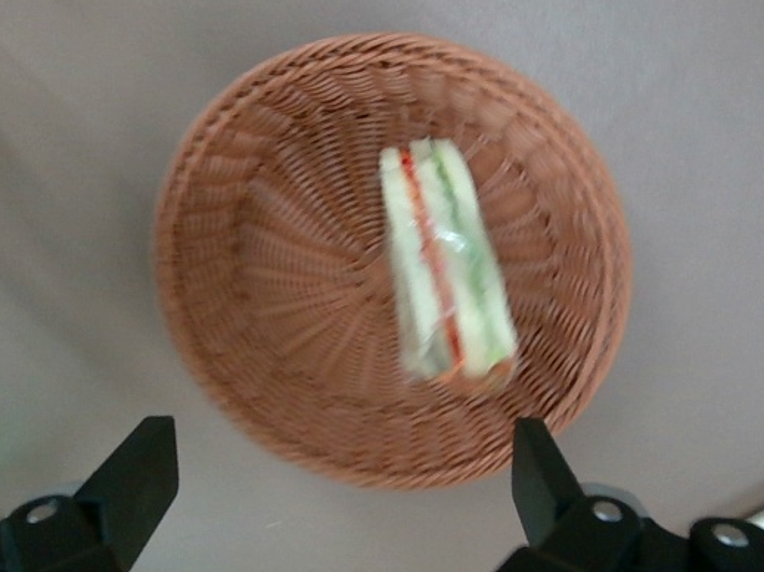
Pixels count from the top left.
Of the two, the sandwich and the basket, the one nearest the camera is the sandwich.
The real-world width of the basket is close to 28.9 centimetres.
